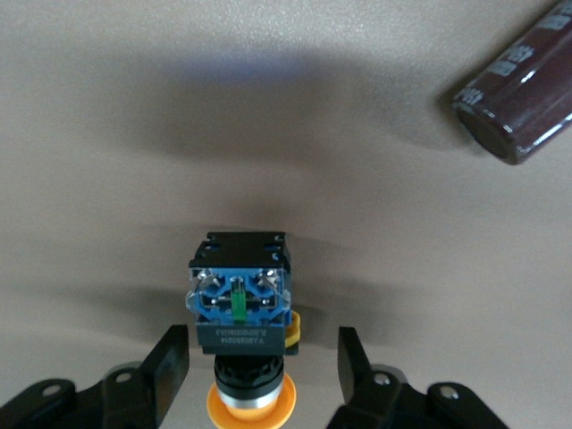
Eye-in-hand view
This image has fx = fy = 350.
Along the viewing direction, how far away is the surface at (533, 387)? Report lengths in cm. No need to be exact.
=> Roughly 17 centimetres.
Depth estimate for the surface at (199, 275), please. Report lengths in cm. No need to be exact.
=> The surface at (199, 275) sits about 12 centimetres away.
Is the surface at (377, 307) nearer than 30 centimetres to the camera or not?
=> yes
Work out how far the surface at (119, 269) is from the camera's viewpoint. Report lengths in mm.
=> Depth: 147 millimetres.
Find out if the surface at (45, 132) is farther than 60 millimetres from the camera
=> yes
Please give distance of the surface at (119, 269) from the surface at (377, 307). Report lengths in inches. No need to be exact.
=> About 4 inches, straight-line.
